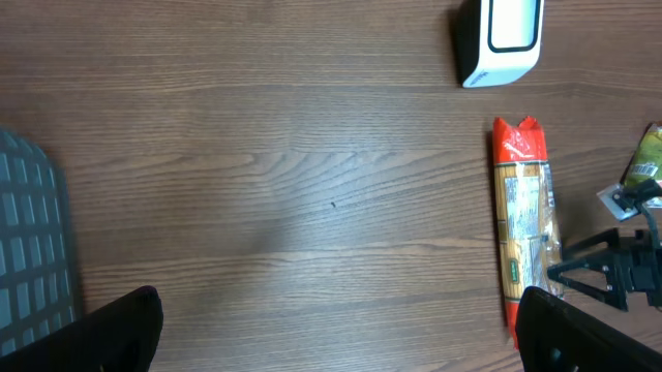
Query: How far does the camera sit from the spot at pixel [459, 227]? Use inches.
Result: 18.3
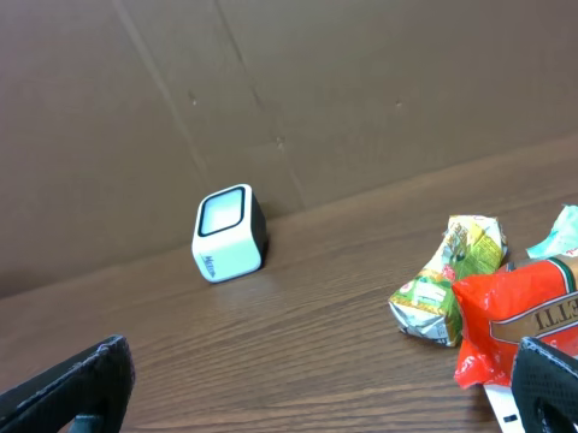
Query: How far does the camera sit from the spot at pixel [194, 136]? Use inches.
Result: 25.8
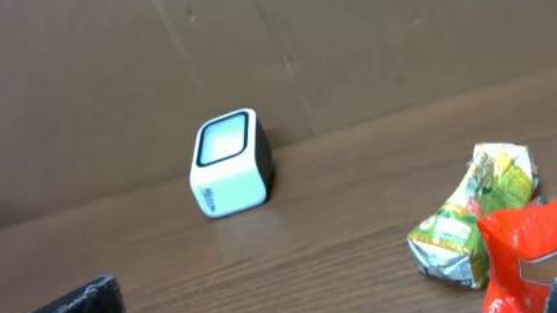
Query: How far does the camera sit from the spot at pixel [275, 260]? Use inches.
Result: 17.2
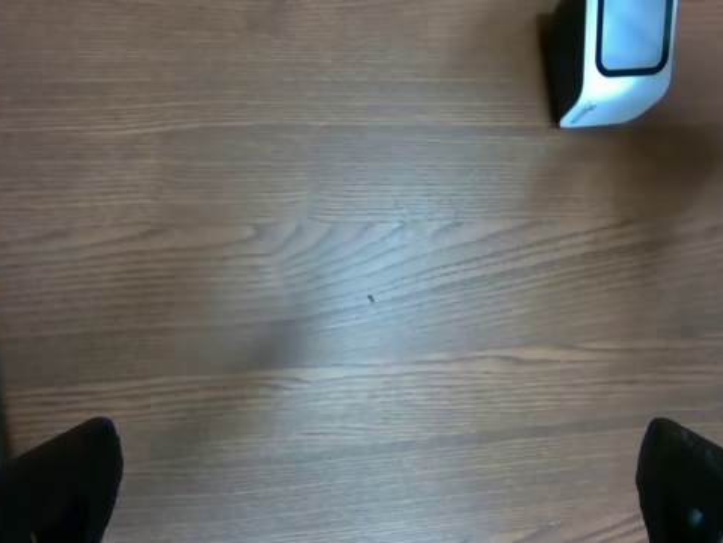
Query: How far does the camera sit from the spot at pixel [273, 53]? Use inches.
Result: 17.2
